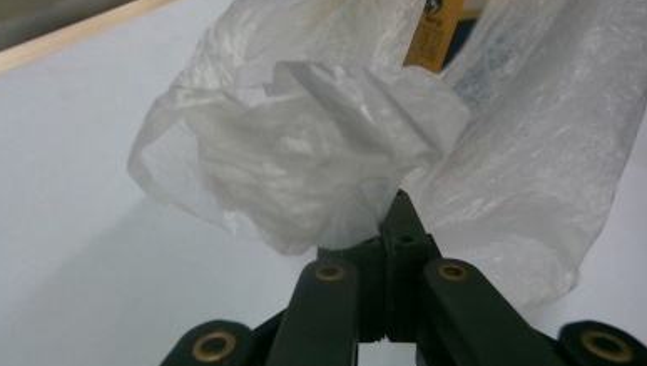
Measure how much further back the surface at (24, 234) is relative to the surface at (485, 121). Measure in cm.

roughly 7.0cm

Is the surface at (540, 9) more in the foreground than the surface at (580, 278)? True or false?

true

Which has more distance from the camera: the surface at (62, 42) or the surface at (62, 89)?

the surface at (62, 42)

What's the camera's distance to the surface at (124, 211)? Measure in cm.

roughly 22.0cm

